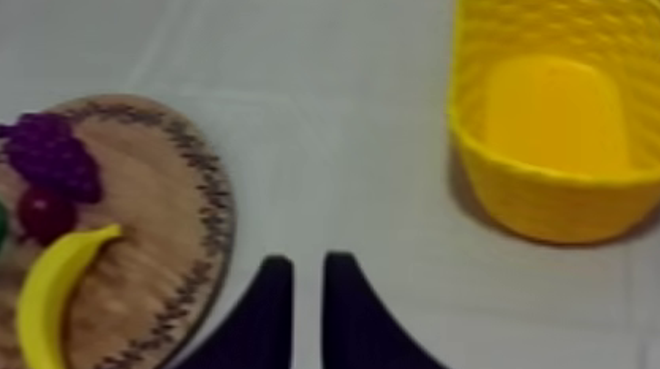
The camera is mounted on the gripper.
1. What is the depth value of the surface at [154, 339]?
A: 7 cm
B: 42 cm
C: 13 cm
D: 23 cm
B: 42 cm
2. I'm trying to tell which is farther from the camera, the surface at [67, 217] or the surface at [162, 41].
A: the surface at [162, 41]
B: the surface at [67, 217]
A: the surface at [162, 41]
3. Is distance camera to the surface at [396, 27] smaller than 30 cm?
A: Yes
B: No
B: No
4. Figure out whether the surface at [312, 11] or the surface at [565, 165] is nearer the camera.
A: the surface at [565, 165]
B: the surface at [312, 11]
A: the surface at [565, 165]
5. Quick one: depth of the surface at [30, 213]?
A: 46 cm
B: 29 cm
A: 46 cm
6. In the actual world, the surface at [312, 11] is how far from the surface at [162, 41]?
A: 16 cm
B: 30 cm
A: 16 cm
